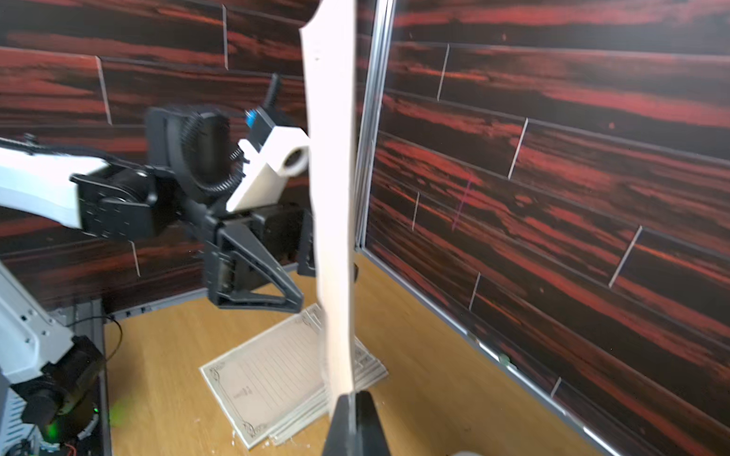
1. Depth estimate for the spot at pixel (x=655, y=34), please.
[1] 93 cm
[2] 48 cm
[2] 48 cm
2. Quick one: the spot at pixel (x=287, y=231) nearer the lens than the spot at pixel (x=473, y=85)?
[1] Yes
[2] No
[1] Yes
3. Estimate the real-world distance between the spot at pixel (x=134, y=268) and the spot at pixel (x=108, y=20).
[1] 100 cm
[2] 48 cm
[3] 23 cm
[2] 48 cm
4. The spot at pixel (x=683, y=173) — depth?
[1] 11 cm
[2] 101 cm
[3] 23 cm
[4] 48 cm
[4] 48 cm
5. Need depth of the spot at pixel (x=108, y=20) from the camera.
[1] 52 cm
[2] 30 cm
[1] 52 cm
